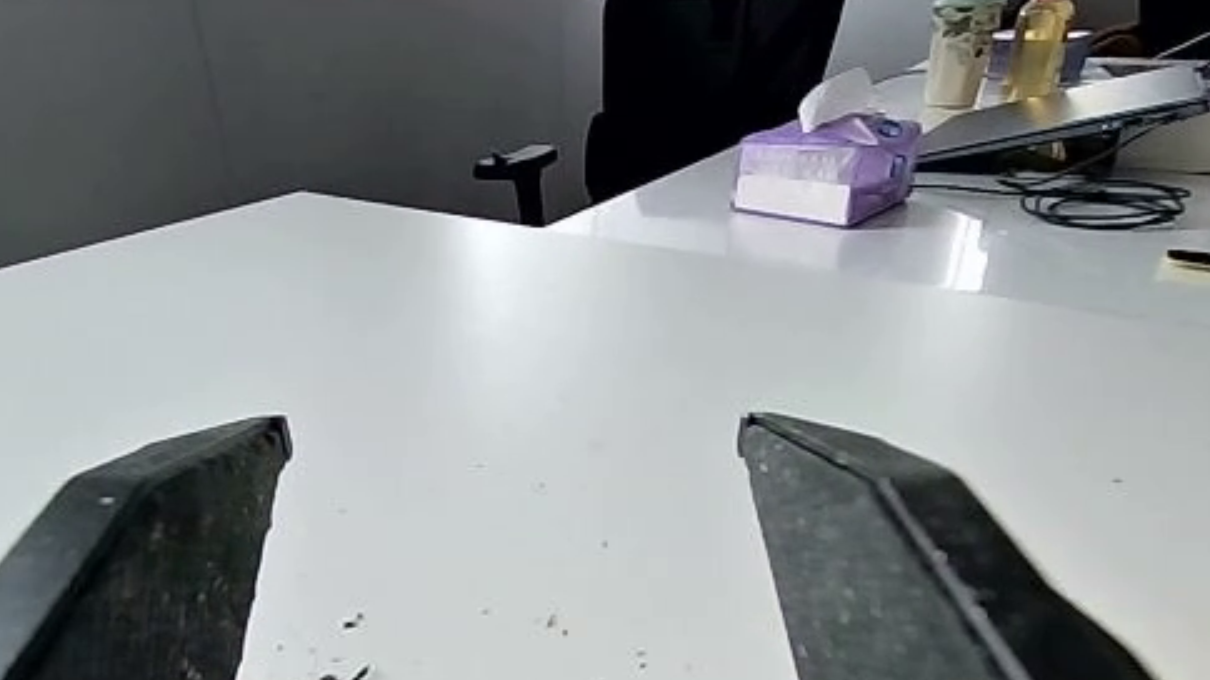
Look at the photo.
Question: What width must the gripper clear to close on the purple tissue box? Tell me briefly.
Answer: Roughly 70 mm.

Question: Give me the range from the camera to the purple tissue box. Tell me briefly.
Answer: I'd say 547 mm.

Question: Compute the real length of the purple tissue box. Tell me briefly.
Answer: Best guess, 129 mm.

